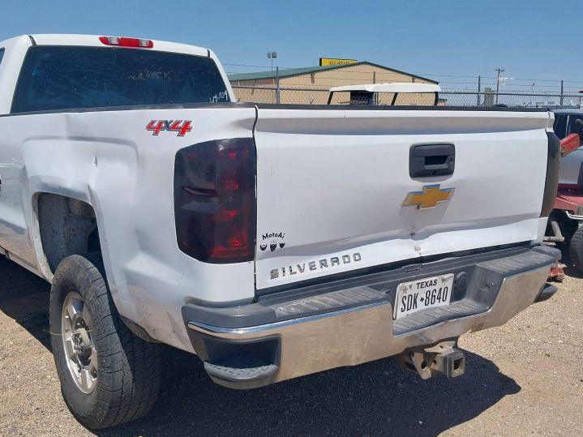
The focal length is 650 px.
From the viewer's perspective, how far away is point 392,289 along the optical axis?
9.78ft

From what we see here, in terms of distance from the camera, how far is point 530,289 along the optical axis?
11.2ft

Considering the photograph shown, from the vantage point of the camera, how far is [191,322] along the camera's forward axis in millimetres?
2523

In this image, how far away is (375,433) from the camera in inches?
142

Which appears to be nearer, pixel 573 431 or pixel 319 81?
pixel 573 431

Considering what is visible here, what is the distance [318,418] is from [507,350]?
6.03ft

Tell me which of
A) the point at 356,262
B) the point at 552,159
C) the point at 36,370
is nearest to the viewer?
the point at 356,262

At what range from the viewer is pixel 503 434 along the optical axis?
11.9ft

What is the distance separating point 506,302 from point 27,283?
4604mm

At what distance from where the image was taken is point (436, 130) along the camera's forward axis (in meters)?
3.05

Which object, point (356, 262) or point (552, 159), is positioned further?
point (552, 159)

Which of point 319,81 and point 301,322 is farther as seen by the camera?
point 319,81

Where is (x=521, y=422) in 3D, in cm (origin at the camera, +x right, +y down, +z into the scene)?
(132, 117, 377)

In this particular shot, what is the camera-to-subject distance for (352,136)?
2.77 metres

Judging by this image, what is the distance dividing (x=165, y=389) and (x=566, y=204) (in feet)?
17.1

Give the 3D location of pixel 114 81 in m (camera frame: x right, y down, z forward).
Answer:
(-1.31, -1.02, 4.81)

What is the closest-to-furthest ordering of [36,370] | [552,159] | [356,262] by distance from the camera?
[356,262] < [552,159] < [36,370]

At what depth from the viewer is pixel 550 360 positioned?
4.69 metres

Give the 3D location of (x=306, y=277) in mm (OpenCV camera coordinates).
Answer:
(64, 247, 2728)

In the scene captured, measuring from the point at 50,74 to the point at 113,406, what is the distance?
2.53 m

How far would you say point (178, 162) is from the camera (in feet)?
8.24

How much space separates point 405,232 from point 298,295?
0.69 m

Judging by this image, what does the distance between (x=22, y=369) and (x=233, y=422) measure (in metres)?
1.57
